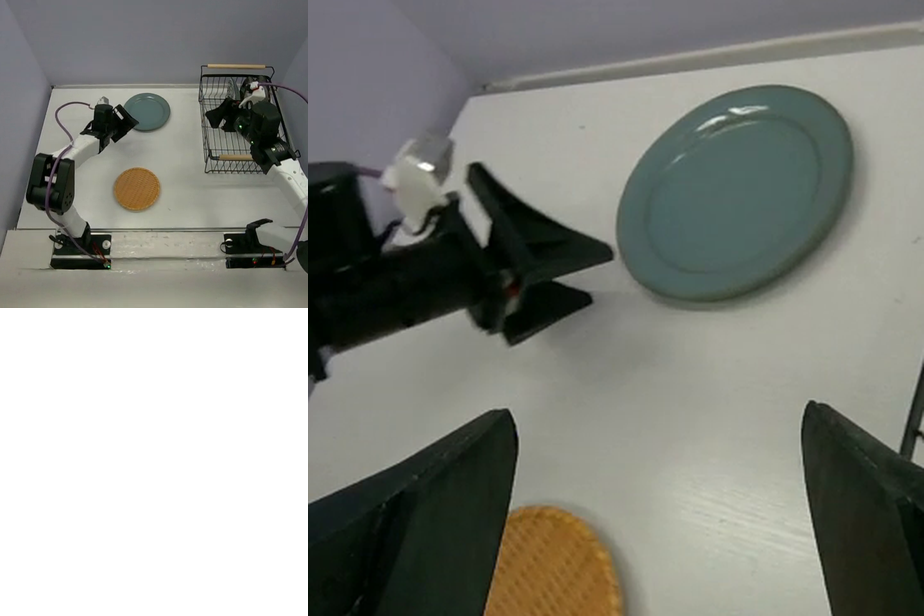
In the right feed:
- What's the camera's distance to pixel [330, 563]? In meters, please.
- about 0.074 m
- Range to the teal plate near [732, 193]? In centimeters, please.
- about 56.3 cm
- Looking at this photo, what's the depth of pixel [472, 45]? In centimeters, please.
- about 88.9 cm
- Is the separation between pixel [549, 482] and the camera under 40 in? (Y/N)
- Y
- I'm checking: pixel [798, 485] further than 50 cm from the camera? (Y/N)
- N
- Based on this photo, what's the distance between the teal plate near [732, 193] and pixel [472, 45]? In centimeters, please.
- about 49.6 cm
